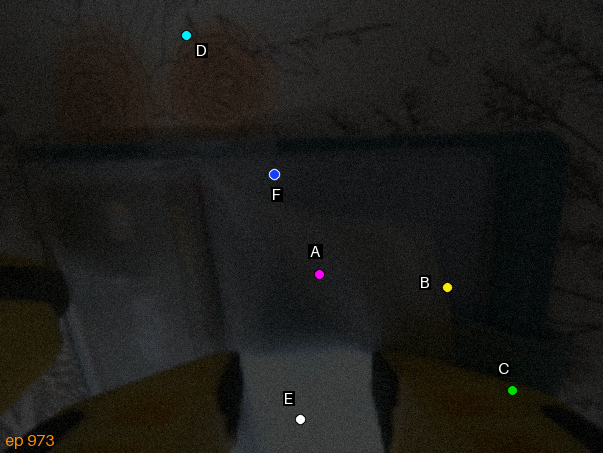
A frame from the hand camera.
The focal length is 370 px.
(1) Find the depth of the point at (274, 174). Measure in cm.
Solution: 8.1
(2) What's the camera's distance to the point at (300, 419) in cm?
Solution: 10.2
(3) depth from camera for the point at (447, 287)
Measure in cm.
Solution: 7.7
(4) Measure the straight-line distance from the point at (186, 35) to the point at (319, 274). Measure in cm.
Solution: 6.7
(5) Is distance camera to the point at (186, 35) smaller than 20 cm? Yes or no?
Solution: yes
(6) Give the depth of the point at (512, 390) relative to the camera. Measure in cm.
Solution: 6.7
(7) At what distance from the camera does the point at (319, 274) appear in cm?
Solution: 8.3
